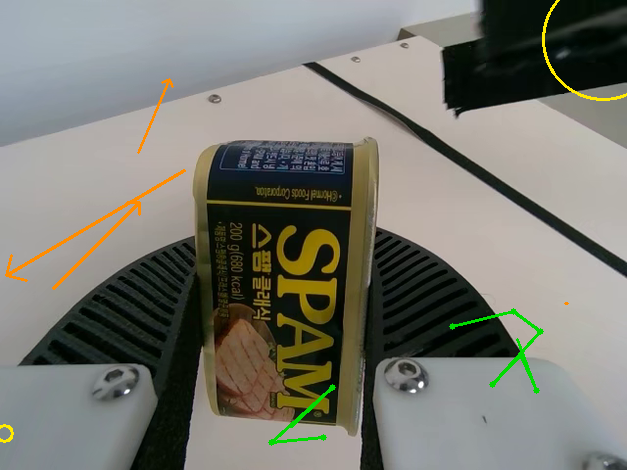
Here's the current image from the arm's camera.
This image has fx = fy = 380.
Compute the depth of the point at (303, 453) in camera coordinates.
21.6 cm.
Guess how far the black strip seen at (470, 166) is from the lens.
43.3 cm.
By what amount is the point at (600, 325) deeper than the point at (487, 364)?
24.7 cm.
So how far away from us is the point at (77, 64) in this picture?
36.6 cm.
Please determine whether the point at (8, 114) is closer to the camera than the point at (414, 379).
Nope.
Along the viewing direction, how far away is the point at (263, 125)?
40.7 cm.
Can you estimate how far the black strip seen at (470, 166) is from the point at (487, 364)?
40.4 cm.
